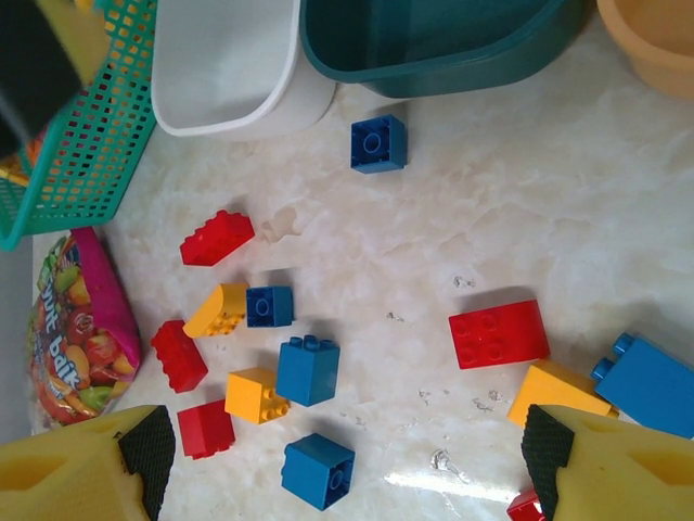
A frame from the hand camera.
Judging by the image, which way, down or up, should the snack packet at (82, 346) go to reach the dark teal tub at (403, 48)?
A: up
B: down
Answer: A: up
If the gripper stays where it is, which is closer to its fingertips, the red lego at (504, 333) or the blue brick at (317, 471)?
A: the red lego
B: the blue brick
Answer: A: the red lego
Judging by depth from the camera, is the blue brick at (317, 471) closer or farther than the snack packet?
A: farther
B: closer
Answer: B: closer
